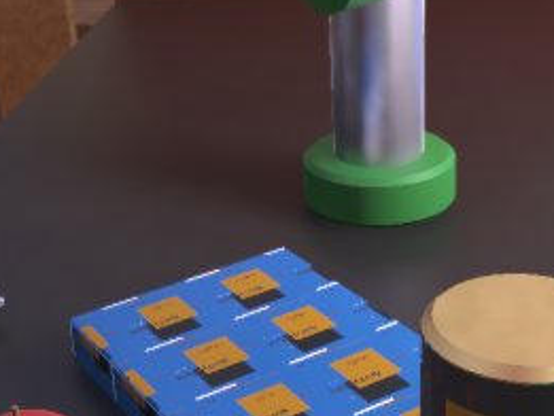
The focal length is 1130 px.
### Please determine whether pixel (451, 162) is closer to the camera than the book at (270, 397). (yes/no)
No

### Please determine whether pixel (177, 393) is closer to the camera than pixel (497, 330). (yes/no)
No

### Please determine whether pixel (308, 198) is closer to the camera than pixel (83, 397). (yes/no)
No

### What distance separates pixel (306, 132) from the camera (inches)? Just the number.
35.7

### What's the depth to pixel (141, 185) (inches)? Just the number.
32.6

